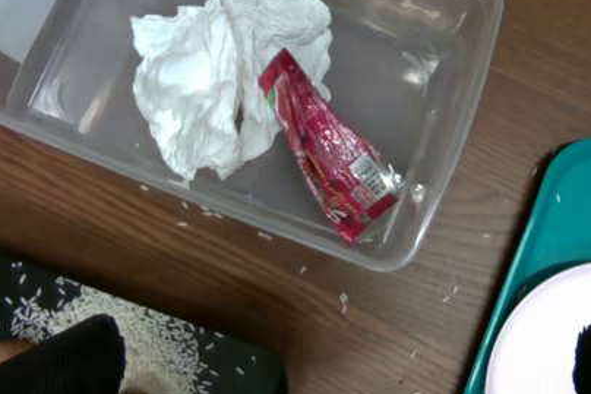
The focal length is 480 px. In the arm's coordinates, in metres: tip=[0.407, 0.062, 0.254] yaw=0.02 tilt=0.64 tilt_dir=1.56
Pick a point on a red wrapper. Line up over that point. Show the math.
Red wrapper: pixel (351, 180)
Spot straight below the gripper: (340, 285)
Error right in the picture ~ 0.006 m
Error up in the picture ~ 0.075 m
Picture right, in the arm's axes = (cos(yaw), sin(yaw)) = (cos(0.02), sin(0.02)) = (1.000, 0.020)
Picture up, in the arm's axes = (-sin(yaw), cos(yaw)) = (-0.020, 1.000)
Move = error right * picture right + error up * picture up = 0.006 * (1.000, 0.020) + 0.075 * (-0.020, 1.000) = (0.005, 0.075) m
New position = tip + move = (0.407, 0.062) + (0.005, 0.075) = (0.412, 0.137) m
Length of the move = sqrt(0.005**2 + 0.075**2) = 0.075 m
Already lined up (within 0.02 m)? 0.075 >= 0.02, so no
